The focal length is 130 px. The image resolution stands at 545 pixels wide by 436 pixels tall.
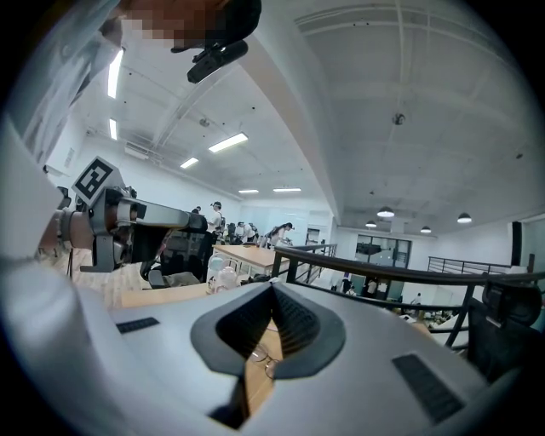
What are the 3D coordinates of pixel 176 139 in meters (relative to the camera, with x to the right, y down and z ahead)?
(-3.246, -2.631, 3.192)

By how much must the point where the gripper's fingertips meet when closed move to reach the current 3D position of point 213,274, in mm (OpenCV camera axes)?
(-292, 218, 450)

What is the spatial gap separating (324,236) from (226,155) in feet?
16.21

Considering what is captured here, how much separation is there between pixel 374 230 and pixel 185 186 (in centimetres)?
852.1

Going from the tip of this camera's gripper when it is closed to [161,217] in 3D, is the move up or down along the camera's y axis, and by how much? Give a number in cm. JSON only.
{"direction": "up", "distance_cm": 5.5}

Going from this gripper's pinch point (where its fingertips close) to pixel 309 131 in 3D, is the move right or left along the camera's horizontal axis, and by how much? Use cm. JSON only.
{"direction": "right", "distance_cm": 35.1}

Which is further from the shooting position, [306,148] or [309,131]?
[306,148]

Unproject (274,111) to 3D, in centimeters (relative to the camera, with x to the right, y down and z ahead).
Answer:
(-0.9, -231.1, 226.2)

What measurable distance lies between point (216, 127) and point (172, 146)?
7.479 ft

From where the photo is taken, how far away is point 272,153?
3849 millimetres

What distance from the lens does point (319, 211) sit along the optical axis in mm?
5342

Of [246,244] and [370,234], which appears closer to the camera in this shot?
[246,244]

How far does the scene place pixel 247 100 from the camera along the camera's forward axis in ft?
6.67

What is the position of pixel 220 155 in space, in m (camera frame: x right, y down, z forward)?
(-1.982, -2.328, 4.199)

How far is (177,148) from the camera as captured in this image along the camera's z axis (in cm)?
371.3

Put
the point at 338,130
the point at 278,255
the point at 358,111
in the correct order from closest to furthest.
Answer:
the point at 278,255
the point at 358,111
the point at 338,130

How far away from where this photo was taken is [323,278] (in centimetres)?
294.5

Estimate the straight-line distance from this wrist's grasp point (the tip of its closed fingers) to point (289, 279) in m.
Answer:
0.90

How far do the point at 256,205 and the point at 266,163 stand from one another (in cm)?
224.5

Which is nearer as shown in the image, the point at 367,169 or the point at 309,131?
the point at 309,131

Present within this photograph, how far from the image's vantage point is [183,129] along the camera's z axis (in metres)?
2.77

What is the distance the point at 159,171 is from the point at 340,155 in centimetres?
606.8

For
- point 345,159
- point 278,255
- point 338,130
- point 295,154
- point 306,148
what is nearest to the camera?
point 278,255

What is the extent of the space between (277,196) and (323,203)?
7.008 ft

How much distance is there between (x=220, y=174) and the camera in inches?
226.35

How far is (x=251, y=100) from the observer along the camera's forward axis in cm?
203.9

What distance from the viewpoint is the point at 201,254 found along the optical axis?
3.580 feet
